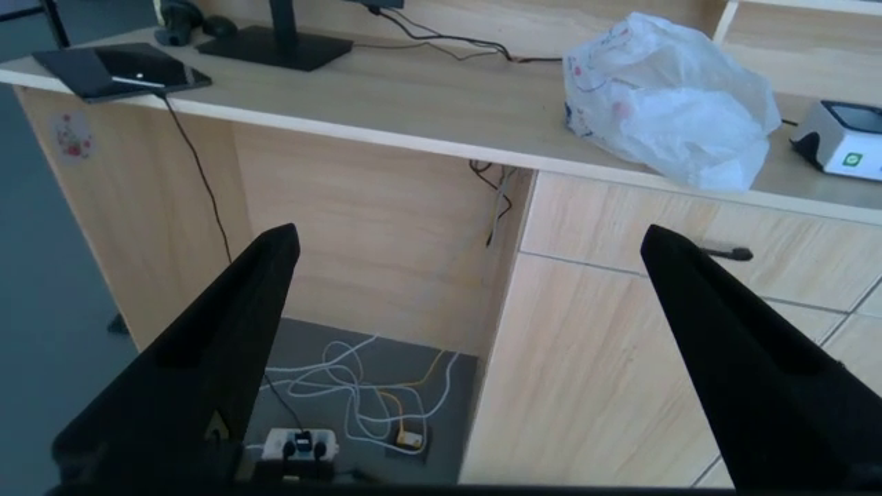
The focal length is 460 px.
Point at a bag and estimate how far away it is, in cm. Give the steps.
Location: (674, 90)
Edge pixels: (566, 55), (768, 140)
Apparent span = √((768 - 566)² + (140 - 55)²) = 219 px
True span ≈ 24.7 cm
Distance = focal length × true span / apparent span = 460 × 24.7 / 219 = 51.9 cm
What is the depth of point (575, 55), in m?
0.587
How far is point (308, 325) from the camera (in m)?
1.495
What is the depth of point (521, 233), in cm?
62.4
